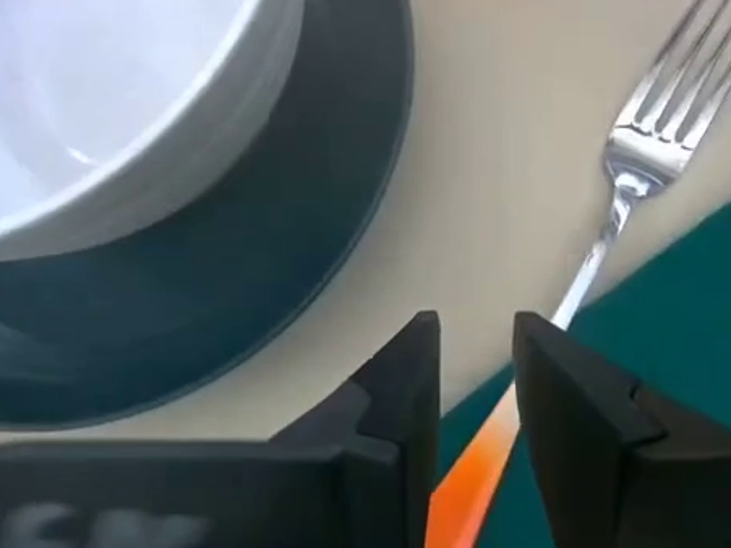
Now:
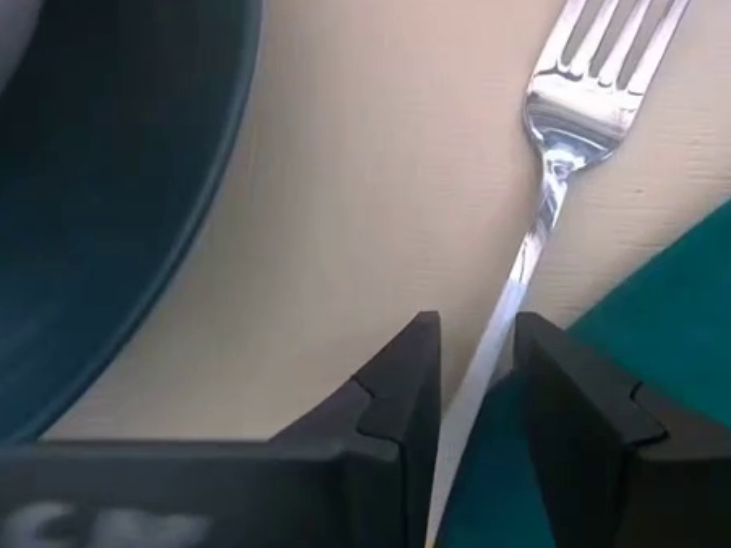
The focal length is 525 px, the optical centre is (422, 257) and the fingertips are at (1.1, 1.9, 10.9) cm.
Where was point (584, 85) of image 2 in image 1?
[650, 139]
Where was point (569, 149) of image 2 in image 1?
[635, 178]
